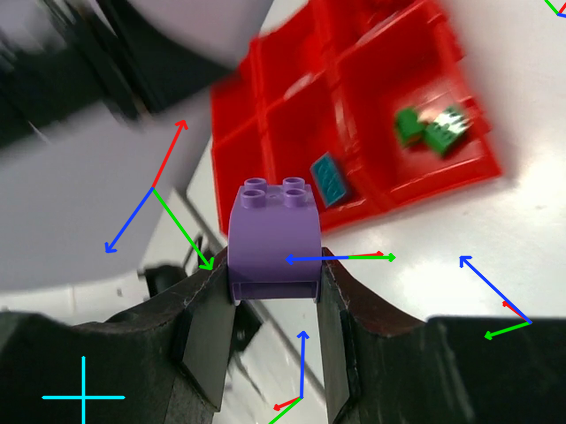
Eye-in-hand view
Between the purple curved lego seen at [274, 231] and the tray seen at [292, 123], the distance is 38.6 centimetres.
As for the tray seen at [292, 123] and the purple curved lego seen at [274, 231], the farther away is the tray.
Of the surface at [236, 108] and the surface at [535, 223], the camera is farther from the surface at [236, 108].
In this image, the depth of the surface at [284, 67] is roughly 53.9 centimetres.
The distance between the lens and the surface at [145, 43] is 23.6 centimetres.
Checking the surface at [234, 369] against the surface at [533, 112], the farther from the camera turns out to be the surface at [234, 369].
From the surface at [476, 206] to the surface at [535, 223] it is 5.2 centimetres.
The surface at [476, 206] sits 34.9 centimetres from the camera.
